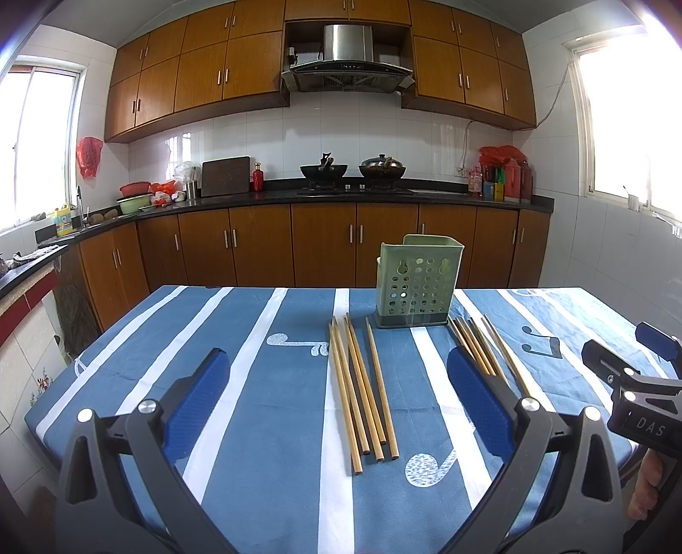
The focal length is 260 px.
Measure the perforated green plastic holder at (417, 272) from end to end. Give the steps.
True span: about 15.6 cm
Opposite edges: (417, 326), (421, 235)
Span in pixels = sqrt((421 - 417)^2 + (326 - 235)^2) = 91 px
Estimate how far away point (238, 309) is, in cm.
48.0
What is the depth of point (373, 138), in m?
1.832
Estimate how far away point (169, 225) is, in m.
1.431
